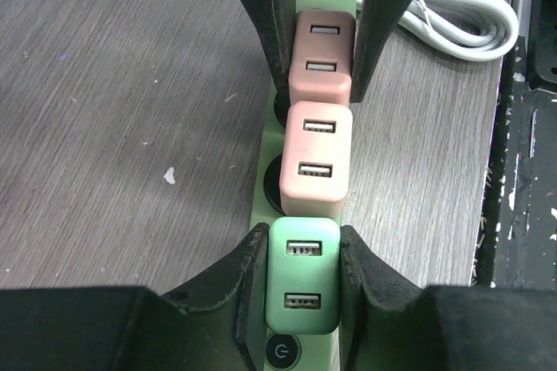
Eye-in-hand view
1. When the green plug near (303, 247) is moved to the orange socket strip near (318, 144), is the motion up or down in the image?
up
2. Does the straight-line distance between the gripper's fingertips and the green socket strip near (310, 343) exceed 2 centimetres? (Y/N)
Y
